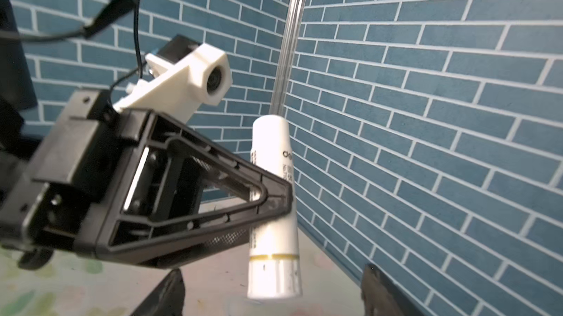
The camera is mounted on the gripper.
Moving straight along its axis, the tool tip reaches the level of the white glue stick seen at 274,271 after 0.007 m.
